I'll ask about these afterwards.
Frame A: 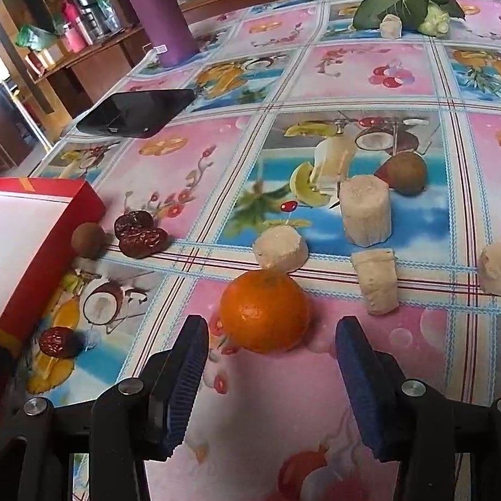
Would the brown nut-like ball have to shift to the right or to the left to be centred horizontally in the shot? Right.
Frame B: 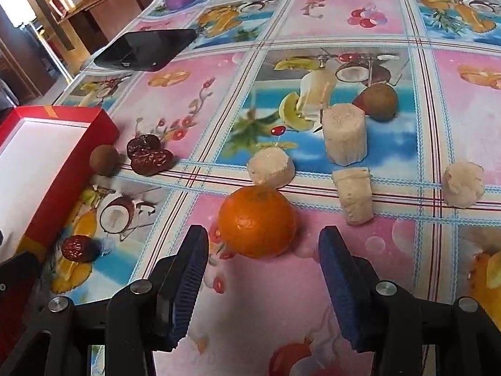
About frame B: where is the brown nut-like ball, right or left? Left.
